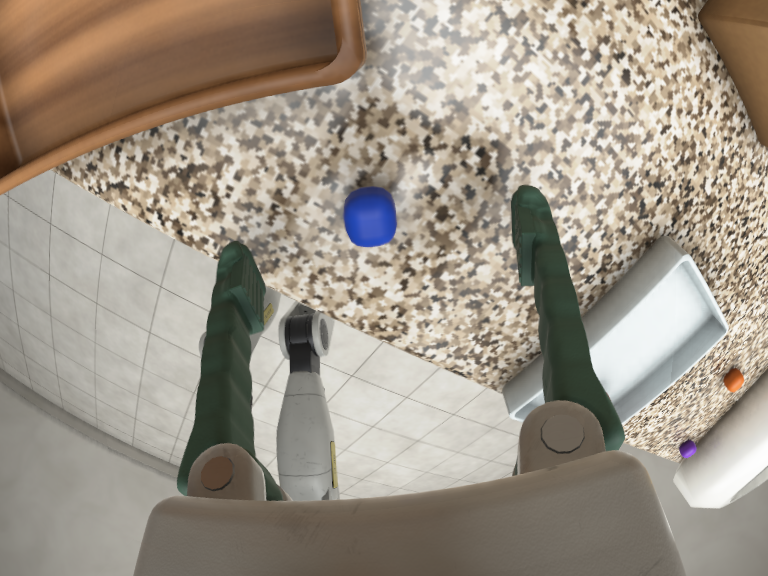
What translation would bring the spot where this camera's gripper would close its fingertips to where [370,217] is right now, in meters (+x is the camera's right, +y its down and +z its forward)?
(-0.005, -0.009, -0.006)

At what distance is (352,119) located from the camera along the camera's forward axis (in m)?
0.168

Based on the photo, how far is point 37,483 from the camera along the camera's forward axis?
4.665 feet

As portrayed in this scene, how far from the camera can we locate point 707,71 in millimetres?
139

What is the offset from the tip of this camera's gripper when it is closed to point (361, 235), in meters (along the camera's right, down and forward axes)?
(-0.009, -0.002, 0.000)

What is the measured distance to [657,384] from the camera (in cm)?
27.6

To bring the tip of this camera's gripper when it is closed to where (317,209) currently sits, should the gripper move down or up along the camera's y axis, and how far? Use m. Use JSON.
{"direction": "up", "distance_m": 0.019}

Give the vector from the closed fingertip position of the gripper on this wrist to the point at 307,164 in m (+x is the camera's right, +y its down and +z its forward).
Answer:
(-0.038, -0.040, 0.005)

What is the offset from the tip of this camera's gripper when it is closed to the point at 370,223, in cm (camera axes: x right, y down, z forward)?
(-0.5, -0.7, -0.4)

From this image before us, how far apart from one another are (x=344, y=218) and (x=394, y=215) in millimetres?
24

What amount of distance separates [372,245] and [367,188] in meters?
0.028

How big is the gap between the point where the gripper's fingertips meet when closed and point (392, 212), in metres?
0.014

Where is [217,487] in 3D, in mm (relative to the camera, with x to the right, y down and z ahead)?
(-37, 44, 69)

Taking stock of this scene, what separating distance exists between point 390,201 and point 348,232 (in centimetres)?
2.5

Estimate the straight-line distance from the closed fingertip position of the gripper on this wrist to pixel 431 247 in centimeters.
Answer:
4.6

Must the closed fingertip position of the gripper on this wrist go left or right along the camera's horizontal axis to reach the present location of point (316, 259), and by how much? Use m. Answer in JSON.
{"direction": "left", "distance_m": 0.038}

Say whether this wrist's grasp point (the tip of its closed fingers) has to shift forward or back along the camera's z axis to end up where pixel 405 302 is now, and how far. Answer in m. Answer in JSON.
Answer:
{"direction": "forward", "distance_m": 0.059}

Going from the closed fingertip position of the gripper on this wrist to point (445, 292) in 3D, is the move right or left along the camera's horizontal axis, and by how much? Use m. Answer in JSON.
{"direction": "right", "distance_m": 0.040}

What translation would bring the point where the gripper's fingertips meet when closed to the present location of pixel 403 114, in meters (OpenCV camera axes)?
(0.011, -0.061, -0.008)

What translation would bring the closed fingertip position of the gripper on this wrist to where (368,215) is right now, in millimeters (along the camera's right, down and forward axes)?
(-6, -10, -6)
